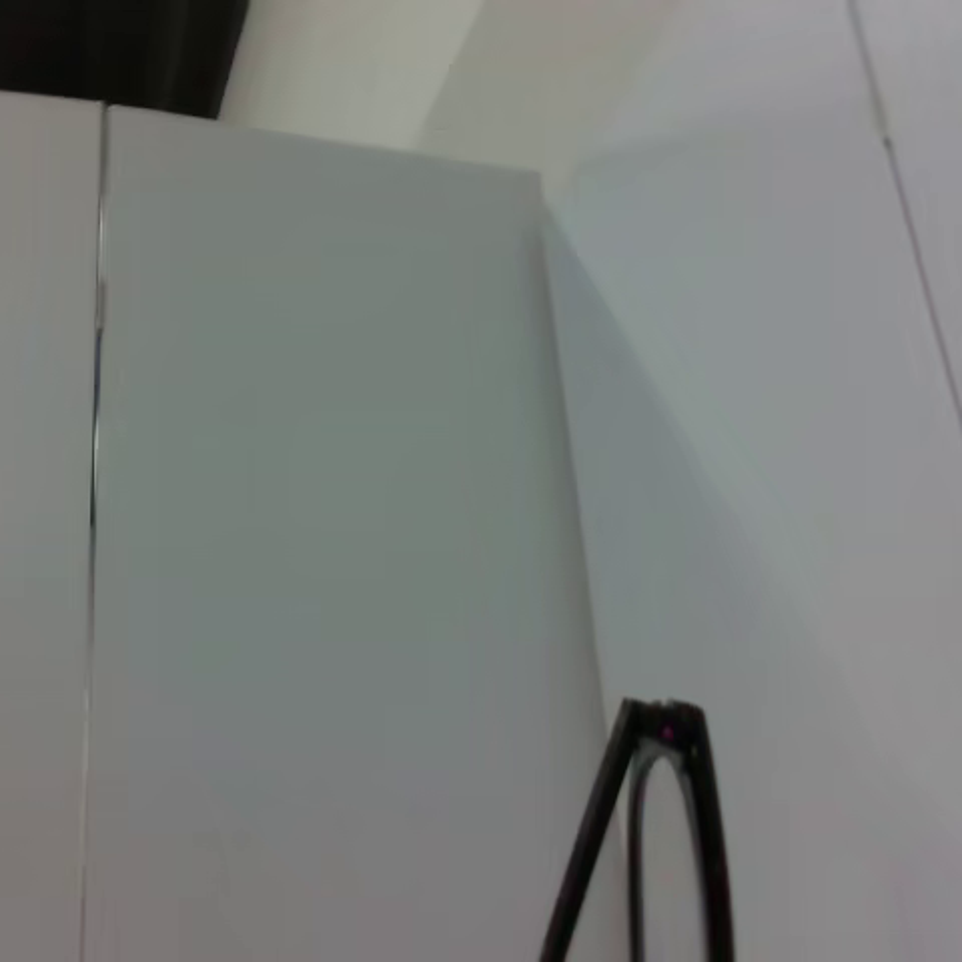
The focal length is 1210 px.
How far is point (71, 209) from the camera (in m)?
0.862
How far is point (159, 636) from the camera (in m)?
0.812
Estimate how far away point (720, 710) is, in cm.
76.0
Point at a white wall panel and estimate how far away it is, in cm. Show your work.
Position in the image: (281, 502)
Edge pixels: (96, 536), (579, 545)
Size in pixels = √((579 − 96)² + (545 − 536)²) = 483 px
Real size ≈ 36.3 cm
Distance from the camera = focal length × real size ÷ size in pixels = 1210 × 36.3 ÷ 483 = 90.9 cm
